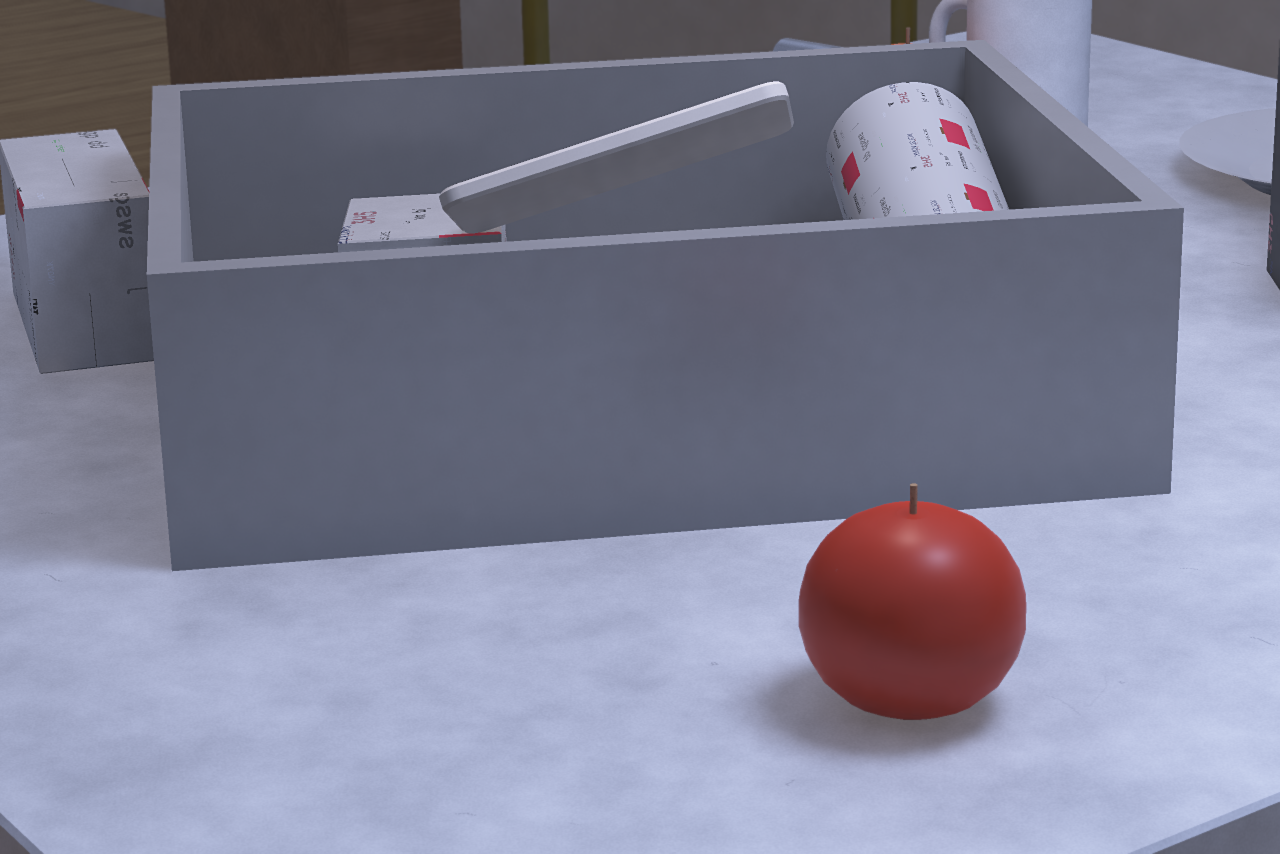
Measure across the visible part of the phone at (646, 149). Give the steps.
Actual size ≈ 14.7 cm
Edge pixels: (448, 214), (789, 103)
Size in pixels = √((789 − 448)² + (214 − 103)²) = 359 px
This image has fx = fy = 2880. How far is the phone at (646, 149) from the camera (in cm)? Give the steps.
Distance = focal length × actual size / size in pixels = 2880 × 14.7 / 359 = 117.9 cm
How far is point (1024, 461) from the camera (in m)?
1.152
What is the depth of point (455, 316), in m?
1.096
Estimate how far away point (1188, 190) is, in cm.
158.1
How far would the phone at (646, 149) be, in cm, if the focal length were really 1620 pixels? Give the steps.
Distance = focal length × actual size / size in pixels = 1620 × 14.7 / 359 = 66.3 cm
